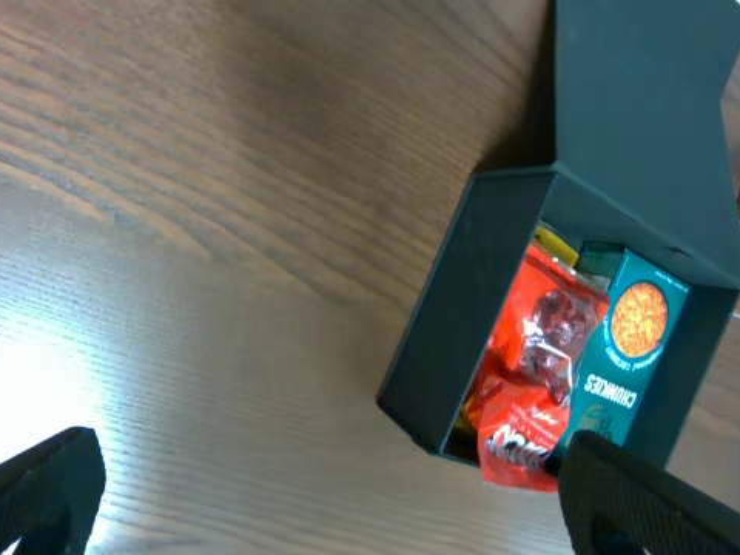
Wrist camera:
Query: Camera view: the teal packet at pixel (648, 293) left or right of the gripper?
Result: I'm going with right.
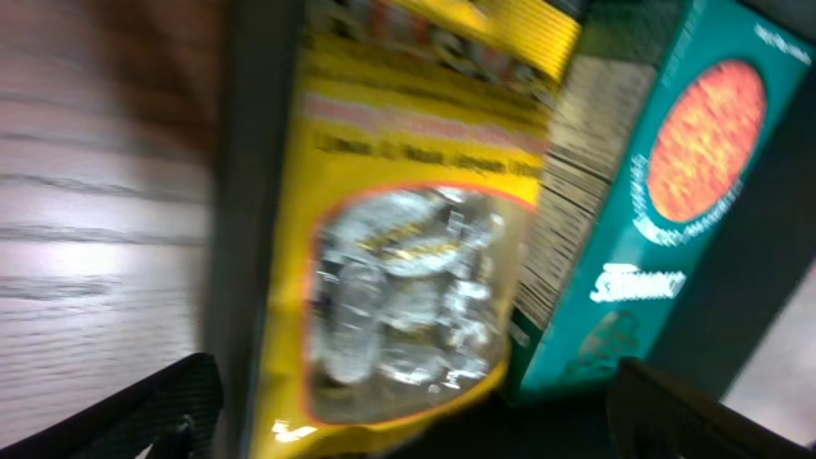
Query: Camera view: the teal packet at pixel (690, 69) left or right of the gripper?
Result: I'm going with right.
